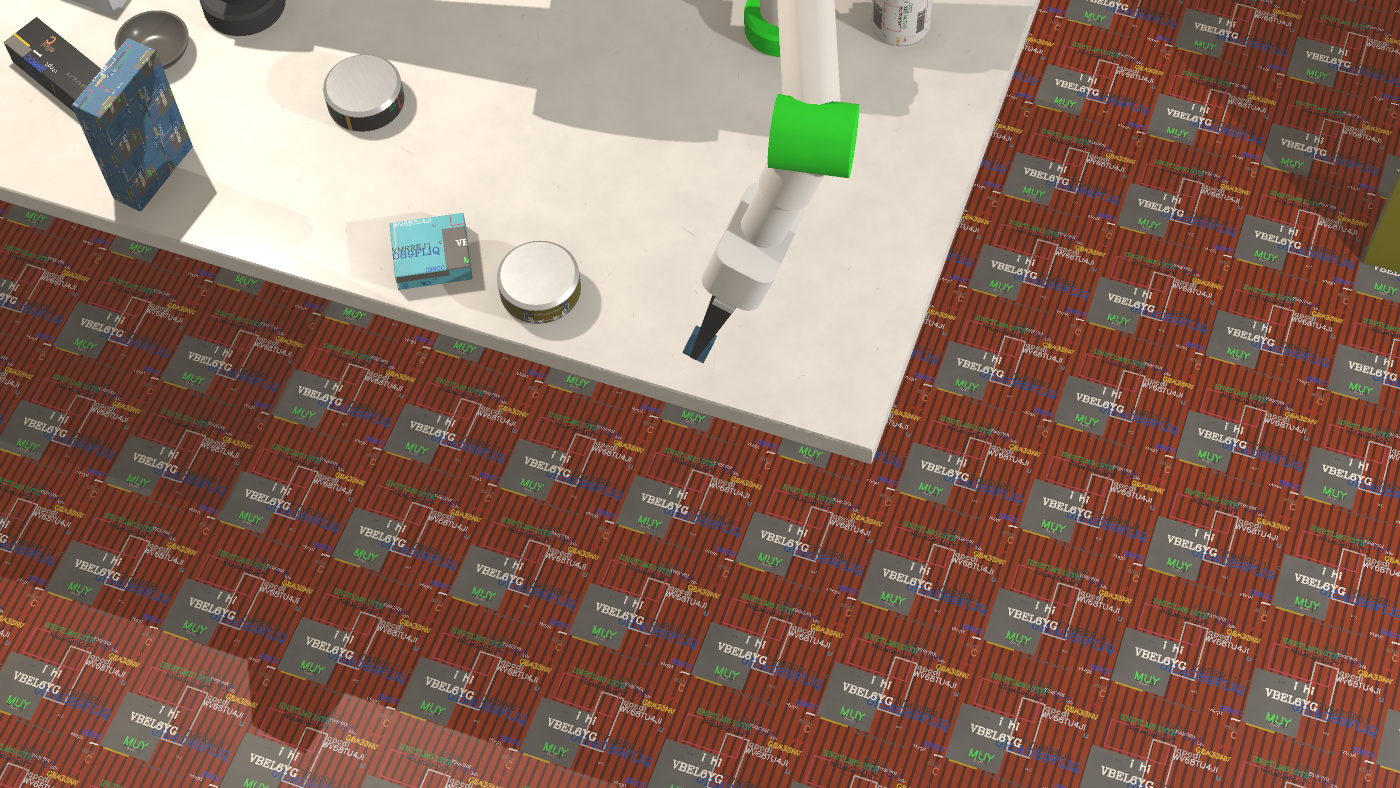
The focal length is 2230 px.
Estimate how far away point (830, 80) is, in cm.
188.6
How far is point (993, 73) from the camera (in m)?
2.45
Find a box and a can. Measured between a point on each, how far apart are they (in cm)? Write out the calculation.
Box: at (430, 251), depth ≈ 232.0 cm
Can: at (363, 93), depth ≈ 241.2 cm
Offset across the image ≈ 19.6 cm
Depth offset = 241.2 - 232.0 = 9.2 cm
Distance = √(offset across the image² + depth offset²) = √(19.6² + 9.2²) = 21.7 cm
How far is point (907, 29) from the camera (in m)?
2.44
